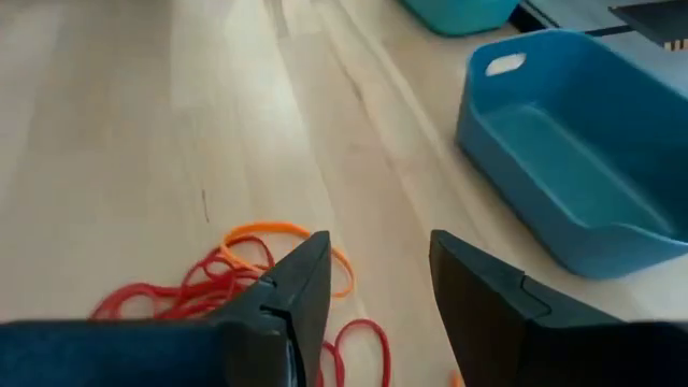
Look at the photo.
(1) How far must I push the gripper forward so the fingertips line up with the slate blue basket seen at column 570, row 161, in mm? Use a full sentence.
Solution: The approach depth from the fingertips to the slate blue basket seen at column 570, row 161 is about 140 mm.
(2) Is the slate blue basket seen at column 570, row 161 leftward or rightward of the gripper? Use a full sentence.
Solution: For alignment with the slate blue basket seen at column 570, row 161, the direction of travel is right.
